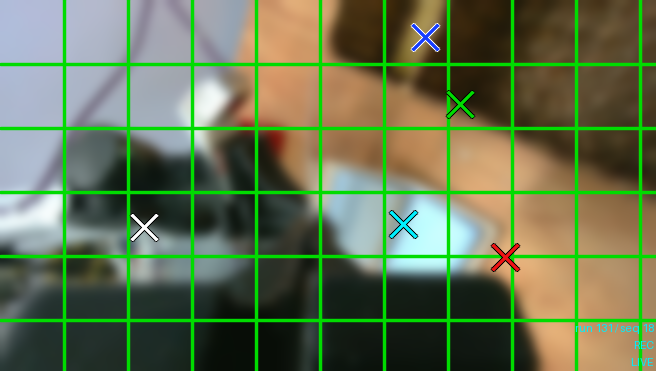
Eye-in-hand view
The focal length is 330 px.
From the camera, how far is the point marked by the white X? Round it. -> 45 centimeters.
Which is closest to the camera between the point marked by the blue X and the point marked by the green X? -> The point marked by the green X.
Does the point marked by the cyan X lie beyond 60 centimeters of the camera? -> No.
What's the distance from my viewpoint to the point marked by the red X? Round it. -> 24 centimeters.
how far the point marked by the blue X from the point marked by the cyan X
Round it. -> 17 centimeters.
